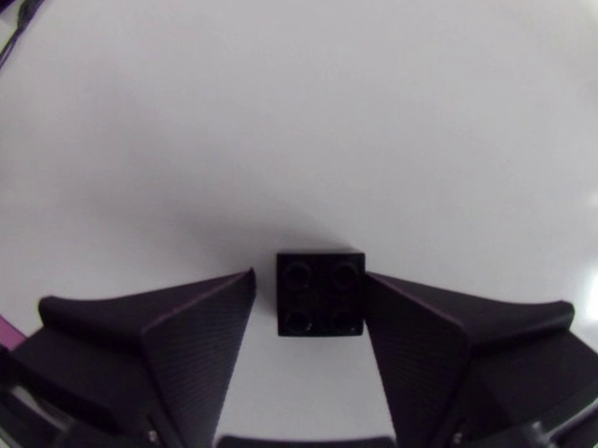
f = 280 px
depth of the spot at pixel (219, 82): 12.3 centimeters
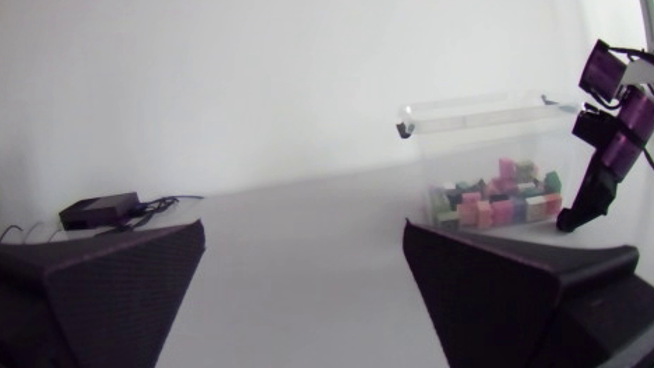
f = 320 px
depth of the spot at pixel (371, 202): 62.5 centimeters
